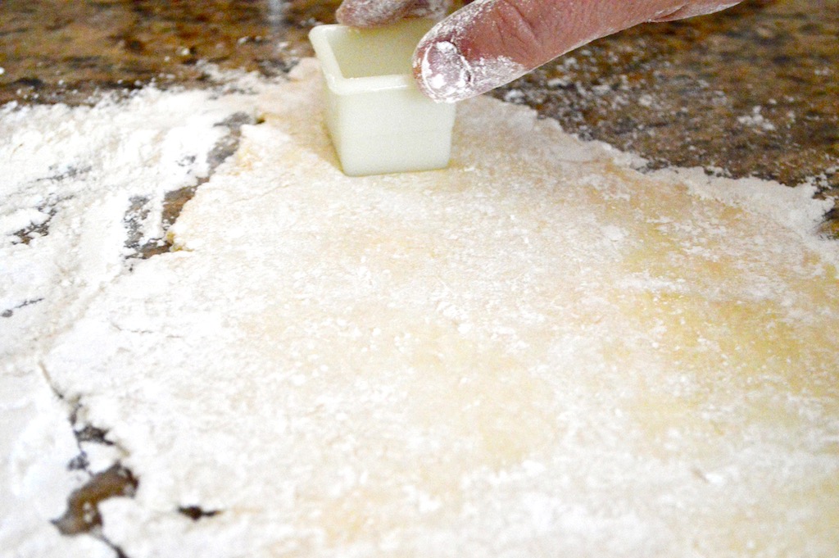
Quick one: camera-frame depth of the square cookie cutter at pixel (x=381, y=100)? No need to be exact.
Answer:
30 centimeters
